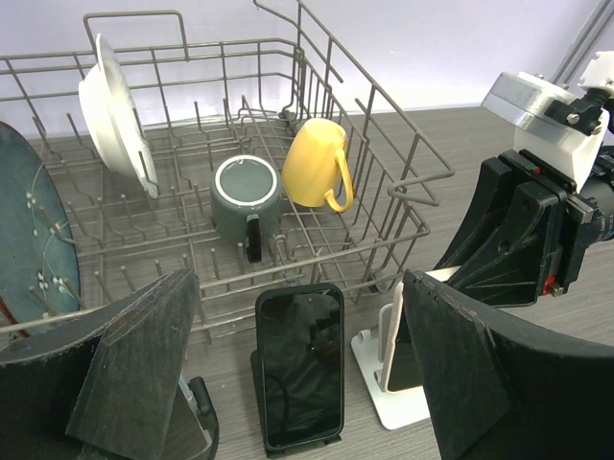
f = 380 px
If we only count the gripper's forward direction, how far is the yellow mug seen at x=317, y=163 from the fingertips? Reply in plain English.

11.7 in along the approach axis.

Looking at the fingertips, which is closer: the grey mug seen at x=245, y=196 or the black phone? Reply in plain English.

It's the black phone that's closer.

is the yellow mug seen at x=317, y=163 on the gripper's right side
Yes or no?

yes

